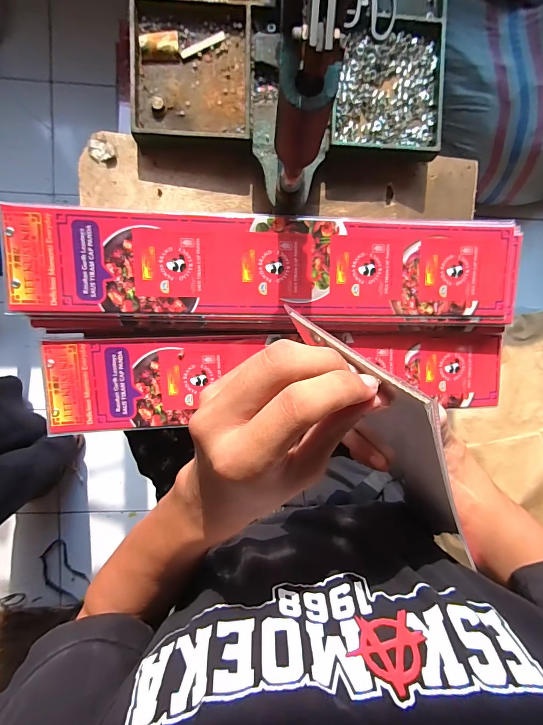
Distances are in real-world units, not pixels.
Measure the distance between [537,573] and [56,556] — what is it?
133.9 centimetres

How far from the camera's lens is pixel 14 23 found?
1.19 m

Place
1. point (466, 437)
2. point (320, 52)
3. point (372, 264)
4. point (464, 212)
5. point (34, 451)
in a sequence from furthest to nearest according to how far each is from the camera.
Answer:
point (466, 437) > point (34, 451) > point (464, 212) > point (372, 264) > point (320, 52)

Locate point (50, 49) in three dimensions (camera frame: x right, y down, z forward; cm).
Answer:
(-66.6, -94.3, 119.5)

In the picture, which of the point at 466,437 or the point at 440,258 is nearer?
the point at 440,258

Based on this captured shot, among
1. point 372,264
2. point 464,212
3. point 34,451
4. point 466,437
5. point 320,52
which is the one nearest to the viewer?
point 320,52

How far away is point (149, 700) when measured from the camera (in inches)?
7.68

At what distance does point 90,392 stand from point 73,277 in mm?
133

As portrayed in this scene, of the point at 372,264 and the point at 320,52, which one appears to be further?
the point at 372,264

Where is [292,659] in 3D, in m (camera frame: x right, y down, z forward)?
(0.012, 0.162, 0.192)

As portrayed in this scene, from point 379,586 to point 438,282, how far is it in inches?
13.78

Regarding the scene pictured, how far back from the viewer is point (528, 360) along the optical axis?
1124 millimetres

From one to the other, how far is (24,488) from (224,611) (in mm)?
771

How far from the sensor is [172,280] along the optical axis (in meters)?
0.42

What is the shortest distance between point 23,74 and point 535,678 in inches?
66.72

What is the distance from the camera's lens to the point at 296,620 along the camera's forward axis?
0.22 metres

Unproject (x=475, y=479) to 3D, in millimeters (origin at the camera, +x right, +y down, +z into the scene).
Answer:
(207, 119, 358)

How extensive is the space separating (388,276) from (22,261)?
40.7 centimetres

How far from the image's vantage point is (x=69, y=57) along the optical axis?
1.20 meters

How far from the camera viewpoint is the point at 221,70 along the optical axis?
1.473 ft

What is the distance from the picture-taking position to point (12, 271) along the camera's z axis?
0.41 meters

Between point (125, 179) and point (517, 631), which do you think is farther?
point (125, 179)

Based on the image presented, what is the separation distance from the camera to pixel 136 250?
1.378 feet
